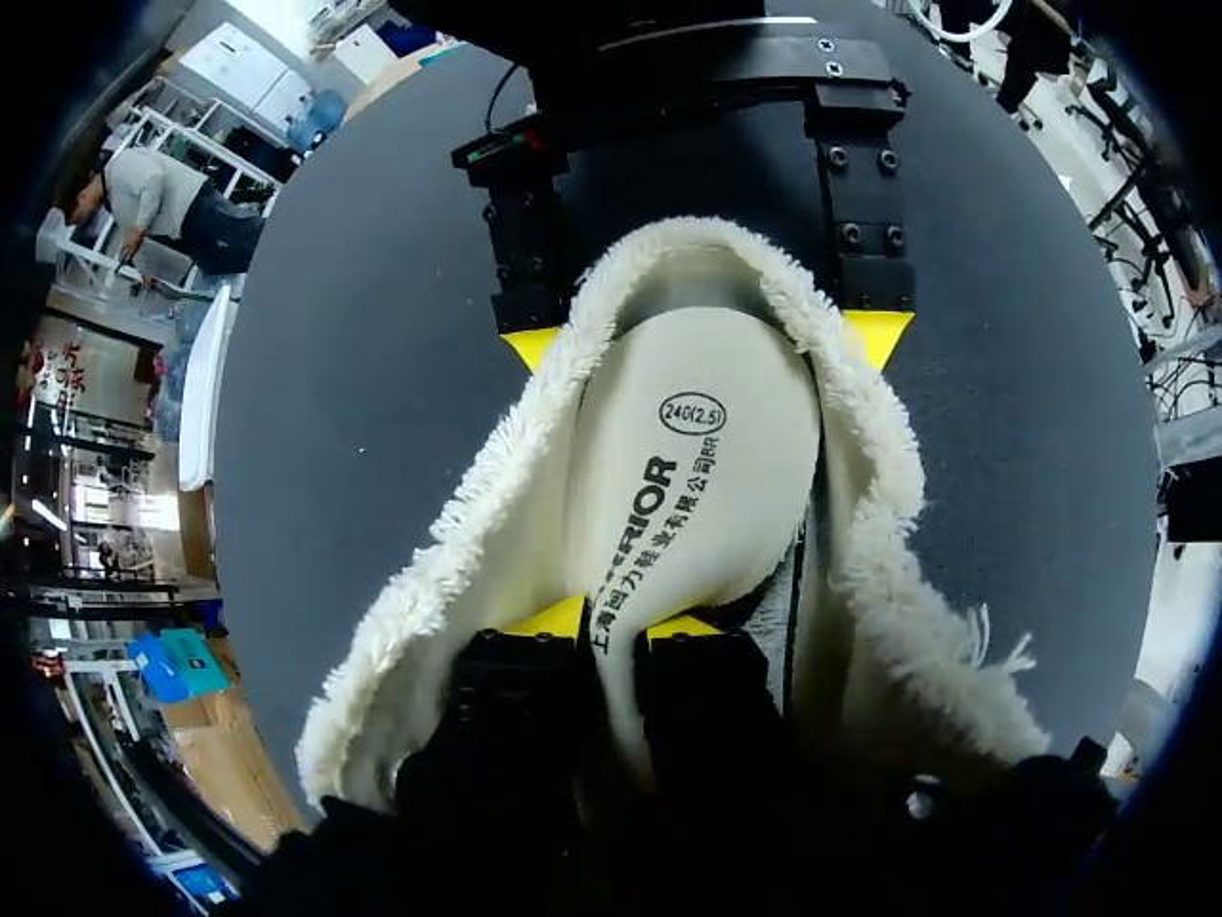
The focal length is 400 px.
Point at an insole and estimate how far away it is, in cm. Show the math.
Position in the image: (694, 453)
Edge pixels: (565, 508), (784, 554)
Apparent size = sqrt((784 - 565)**2 + (554 - 508)**2) = 224 px
Physical size ~ 5.5 cm
Distance from the camera = focal length * physical size / apparent size = 400 * 5.5 / 224 = 9.8 cm
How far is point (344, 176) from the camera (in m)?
0.230
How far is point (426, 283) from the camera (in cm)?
16.7
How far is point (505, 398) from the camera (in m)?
0.144
